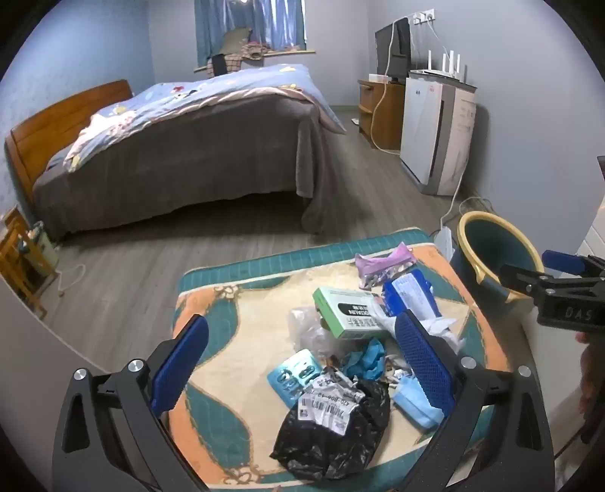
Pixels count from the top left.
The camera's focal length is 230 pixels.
Please compute the straight-line distance between the crumpled black plastic bag at column 331, row 435 and the low cushioned stool at column 242, row 333.
Answer: ~20.4 cm
So how far away from us is the surface at column 317, row 197 in this picture?
Answer: ~80.0 cm
Distance from camera: which is greater, the low cushioned stool at column 242, row 333 or the light blue blister-style pack at column 293, row 377?
Answer: The low cushioned stool
